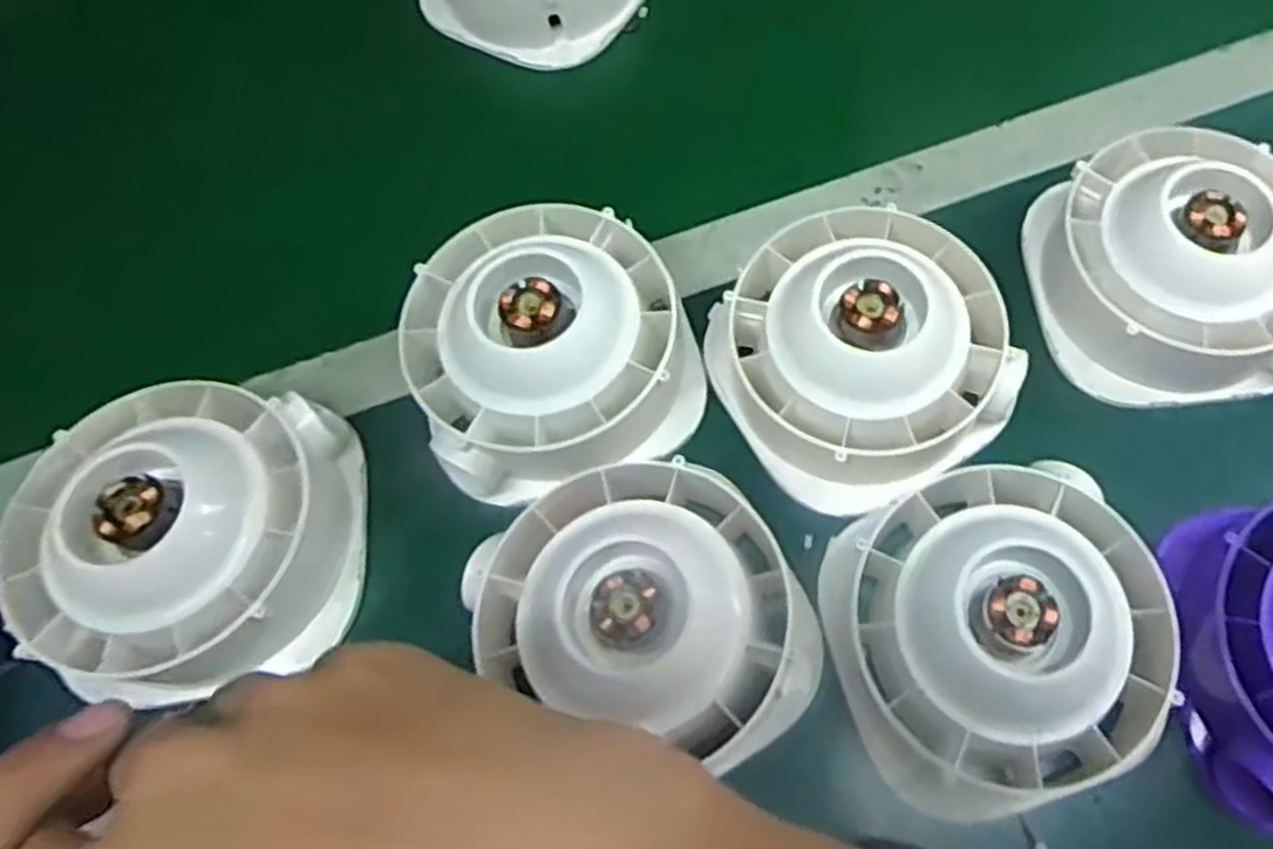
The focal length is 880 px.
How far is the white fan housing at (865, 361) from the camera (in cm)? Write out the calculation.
Edges: (740, 435), (992, 273)
Physical size ≈ 14.4 cm
Size in the image = √((992 − 740)² + (435 − 273)²) = 300 px
Distance from the camera = focal length × physical size ÷ size in the image = 880 × 14.4 ÷ 300 = 42.2 cm
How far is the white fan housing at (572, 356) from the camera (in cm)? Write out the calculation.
Edges: (409, 391), (680, 301)
Physical size ≈ 13.9 cm
Size in the image = √((680 − 409)² + (391 − 301)²) = 286 px
Distance from the camera = focal length × physical size ÷ size in the image = 880 × 13.9 ÷ 286 = 42.8 cm
